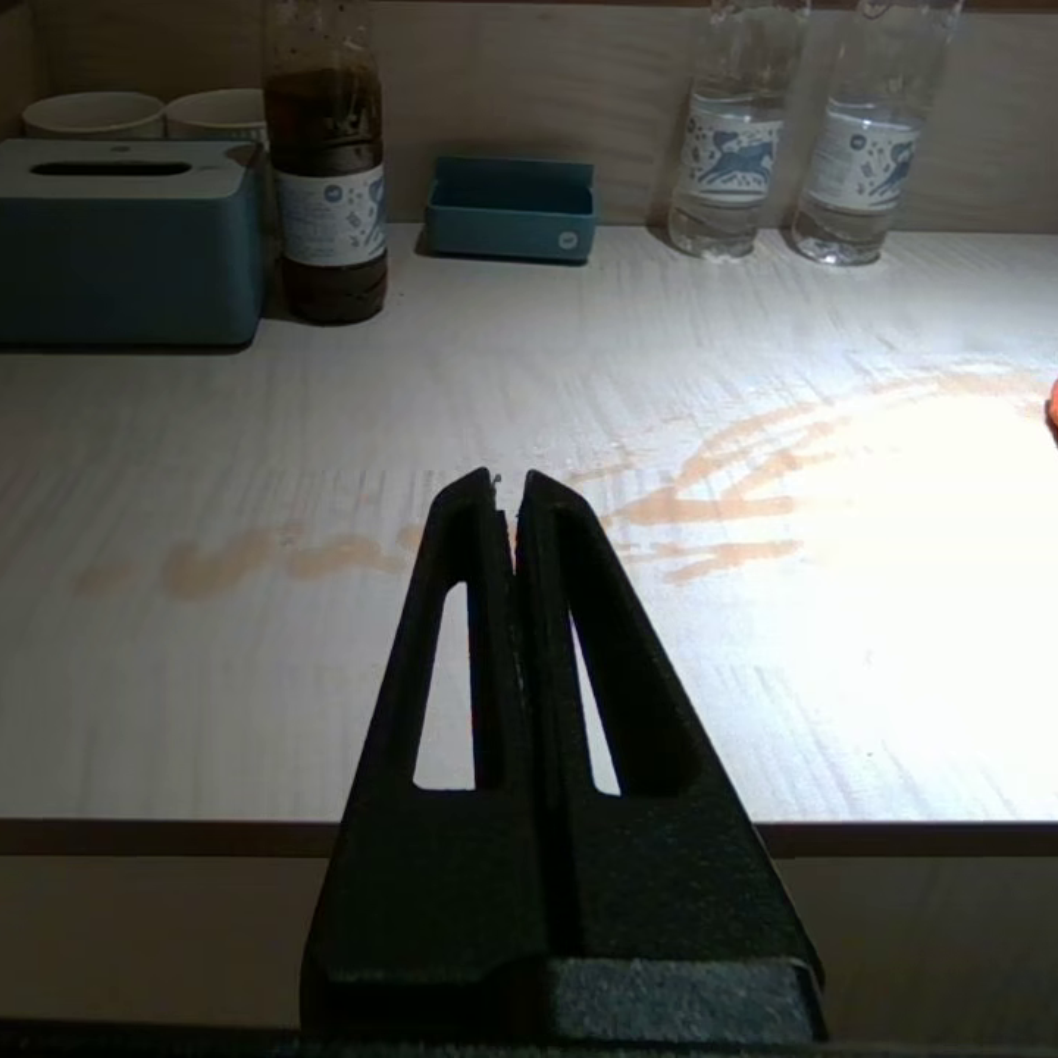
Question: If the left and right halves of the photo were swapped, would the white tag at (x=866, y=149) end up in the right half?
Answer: no

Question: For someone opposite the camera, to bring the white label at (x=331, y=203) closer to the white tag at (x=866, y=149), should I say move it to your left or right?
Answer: left

